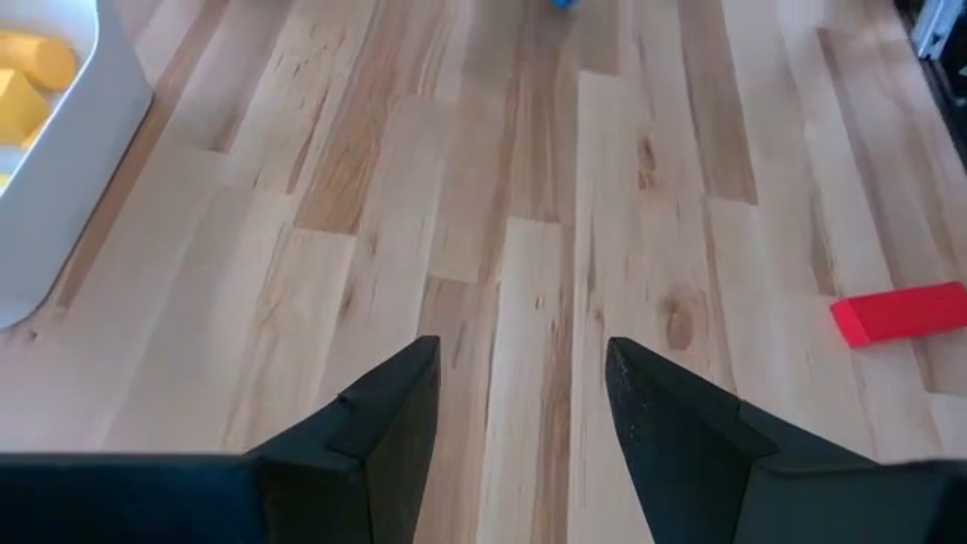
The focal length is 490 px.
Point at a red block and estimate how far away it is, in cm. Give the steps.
Location: (914, 312)
Opposite edges: (897, 291), (905, 337)
Size in pixels = sqrt((905 - 897)^2 + (337 - 291)^2) = 47 px
Actual size: about 3.0 cm
Depth = focal length * actual size / size in pixels = 490 * 3.0 / 47 = 31.3 cm
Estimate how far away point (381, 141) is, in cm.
32.7
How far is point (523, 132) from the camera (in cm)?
34.7
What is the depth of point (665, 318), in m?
0.30
